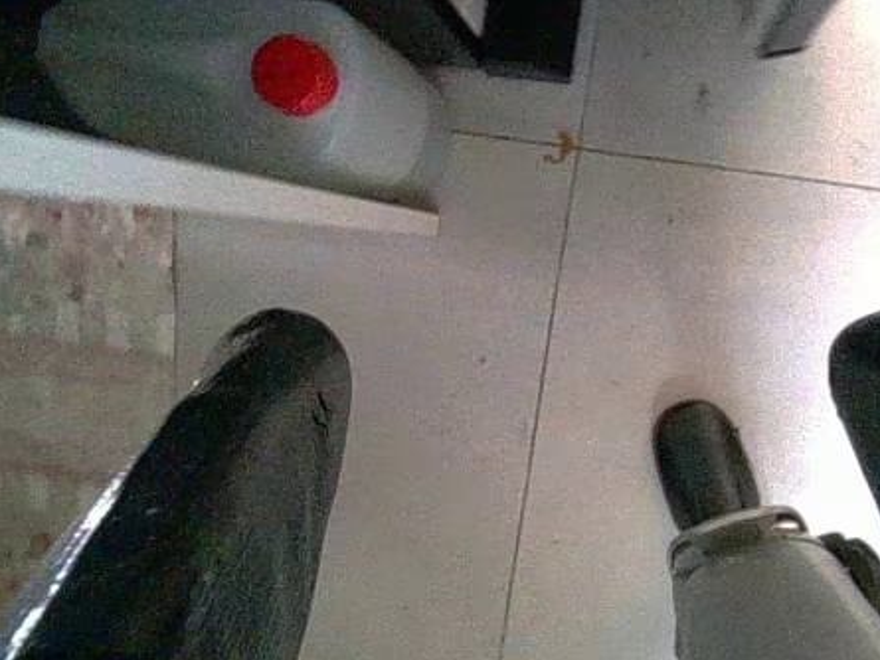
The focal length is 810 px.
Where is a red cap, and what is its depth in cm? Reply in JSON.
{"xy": [291, 68], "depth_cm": 43.5}
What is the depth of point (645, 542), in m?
0.666
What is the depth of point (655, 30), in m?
0.626
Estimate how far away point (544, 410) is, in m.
0.668
